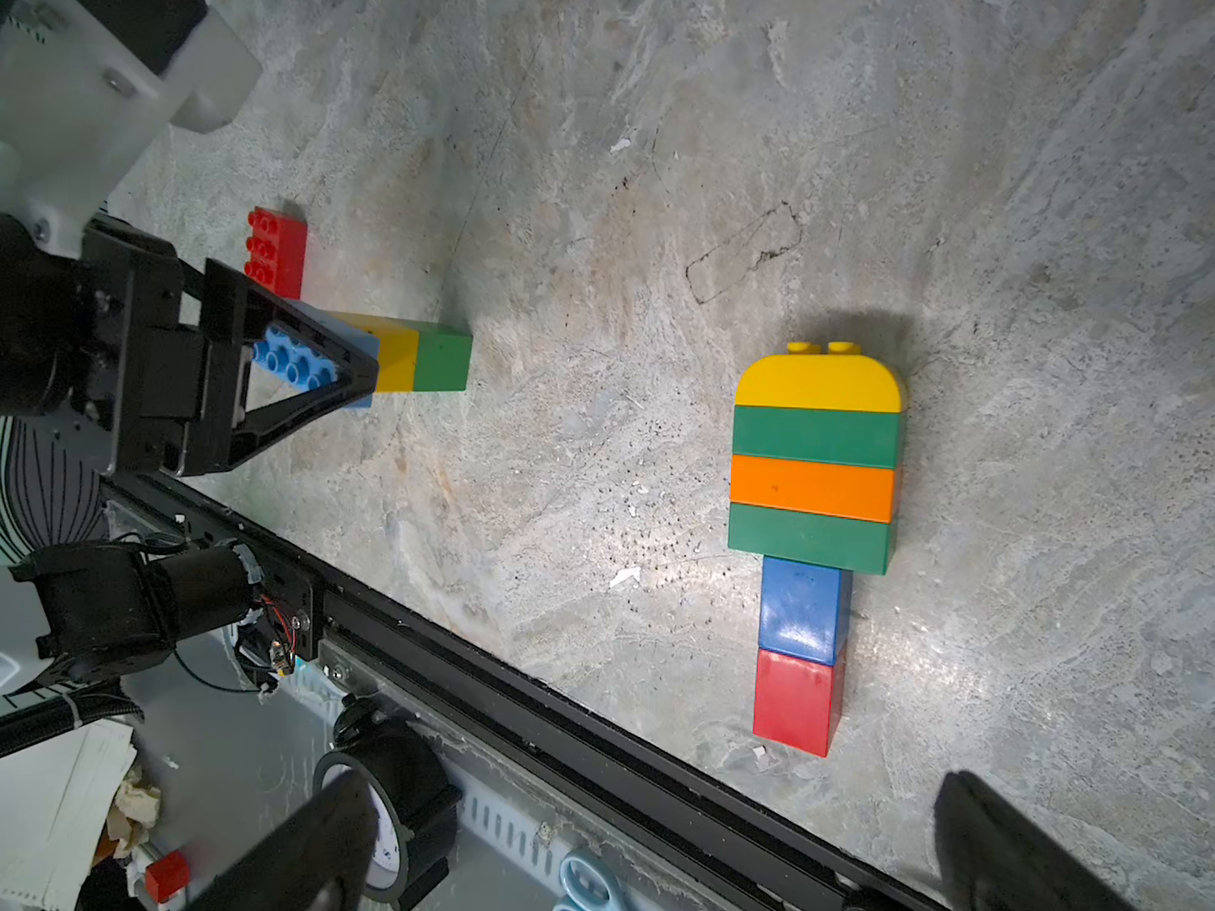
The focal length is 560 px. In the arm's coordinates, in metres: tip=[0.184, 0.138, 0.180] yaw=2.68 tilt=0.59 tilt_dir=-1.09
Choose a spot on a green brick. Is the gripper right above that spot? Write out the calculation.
Green brick: pixel (836, 542)
Spot straight below the gripper: (827, 579)
Offset right in the picture ≈ 0.003 m
Offset up in the picture ≈ 0.014 m
Picture right, in the arm's axes = (cos(yaw), sin(yaw)) = (cos(2.68), sin(2.68)) = (-0.895, 0.445)
Picture up, in the arm's axes = (-sin(yaw), cos(yaw)) = (-0.445, -0.895)
Move = offset right * picture right + offset up * picture up = 0.003 * (-0.895, 0.445) + 0.014 * (-0.445, -0.895) = (-0.009, -0.011) m
Goal = tip + move = (0.184, 0.138) + (-0.009, -0.011) = (0.175, 0.127) m
Distance to move = sqrt((-0.009)^2 + (-0.011)^2) = 0.014 m
Lined up (within 0.02 m)? 0.014 < 0.02, so yes
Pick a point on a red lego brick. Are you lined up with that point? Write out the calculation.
Red lego brick: pixel (796, 689)
Spot straight below the gripper: (827, 579)
Offset right in the picture ≈ -0.010 m
Offset up in the picture ≈ -0.046 m
Picture right, in the arm's axes = (cos(yaw), sin(yaw)) = (cos(2.68), sin(2.68)) = (-0.895, 0.445)
Picture up, in the arm's axes = (-sin(yaw), cos(yaw)) = (-0.445, -0.895)
Move = offset right * picture right + offset up * picture up = -0.010 * (-0.895, 0.445) + (-0.046) * (-0.445, -0.895) = (0.029, 0.037) m
Goal = tip + move = (0.184, 0.138) + (0.029, 0.037) = (0.213, 0.175) m
Distance to move = sqrt(0.029^2 + 0.037^2) = 0.047 m
Lined up (within 0.02 m)? 0.047 >= 0.02, so no
